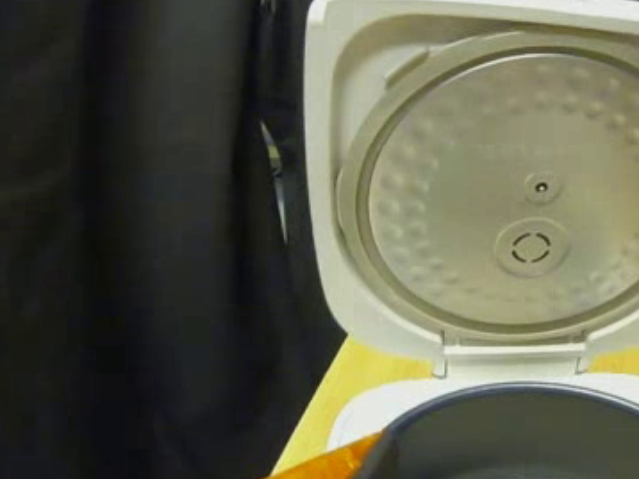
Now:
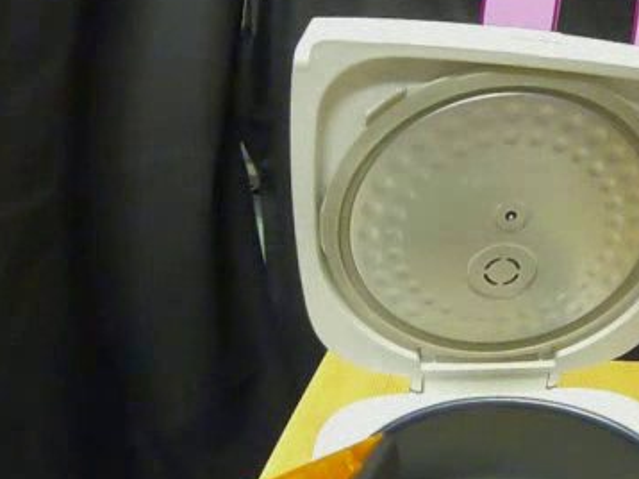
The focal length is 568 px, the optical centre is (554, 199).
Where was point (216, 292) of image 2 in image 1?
[236, 275]
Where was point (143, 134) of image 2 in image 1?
[160, 115]
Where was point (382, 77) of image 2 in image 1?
[403, 37]
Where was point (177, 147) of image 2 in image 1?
[195, 127]
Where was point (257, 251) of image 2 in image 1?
[278, 233]
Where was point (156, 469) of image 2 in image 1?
[173, 459]
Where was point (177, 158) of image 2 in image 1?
[195, 138]
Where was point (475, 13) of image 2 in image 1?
out of view
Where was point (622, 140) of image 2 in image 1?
out of view
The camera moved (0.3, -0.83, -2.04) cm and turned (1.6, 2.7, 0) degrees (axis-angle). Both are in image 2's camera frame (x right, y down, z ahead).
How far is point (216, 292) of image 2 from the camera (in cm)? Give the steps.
In image 1: (236, 275)
Lens distortion: too large to triangulate
Estimated depth ≈ 61.6 cm
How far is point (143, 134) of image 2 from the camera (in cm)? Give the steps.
In image 1: (160, 115)
Lens distortion: too large to triangulate
Estimated depth ≈ 48.8 cm
